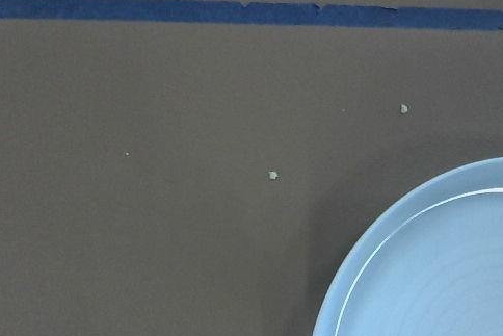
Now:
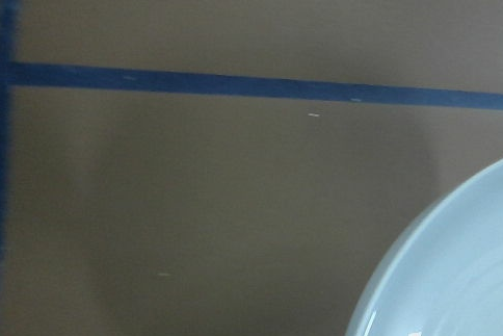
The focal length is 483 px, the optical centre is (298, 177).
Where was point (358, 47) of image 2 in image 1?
out of view
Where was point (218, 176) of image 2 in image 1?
out of view
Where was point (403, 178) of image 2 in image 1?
out of view
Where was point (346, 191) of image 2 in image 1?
out of view
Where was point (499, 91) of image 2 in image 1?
out of view
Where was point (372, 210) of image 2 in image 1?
out of view
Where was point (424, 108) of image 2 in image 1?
out of view
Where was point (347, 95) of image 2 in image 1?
out of view
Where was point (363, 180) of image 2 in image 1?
out of view
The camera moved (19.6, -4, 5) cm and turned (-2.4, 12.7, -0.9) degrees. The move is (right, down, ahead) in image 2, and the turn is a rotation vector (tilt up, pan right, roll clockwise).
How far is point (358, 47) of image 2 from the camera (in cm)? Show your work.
Same point in image 1: out of view, so can't triangulate
Depth ≈ 25.5 cm
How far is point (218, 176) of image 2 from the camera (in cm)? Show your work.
Same point in image 1: out of view, so can't triangulate
Depth ≈ 23.1 cm
